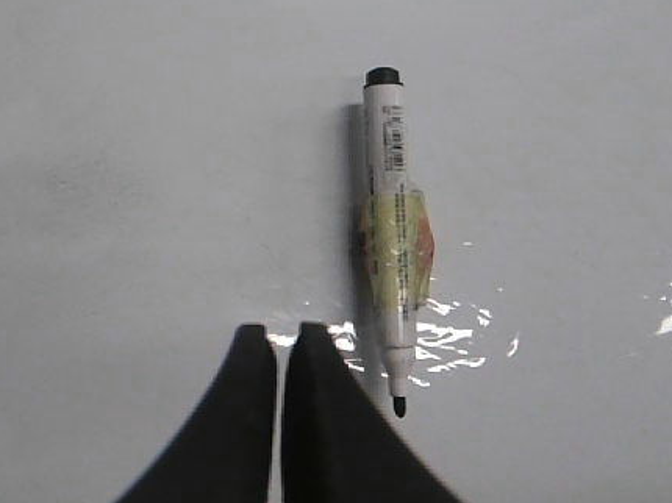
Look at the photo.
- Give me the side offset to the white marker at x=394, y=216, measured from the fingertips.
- 4.4 centimetres right.
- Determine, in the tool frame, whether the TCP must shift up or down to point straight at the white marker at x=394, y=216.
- Down.
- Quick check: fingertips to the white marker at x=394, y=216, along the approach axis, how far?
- 16.2 centimetres.
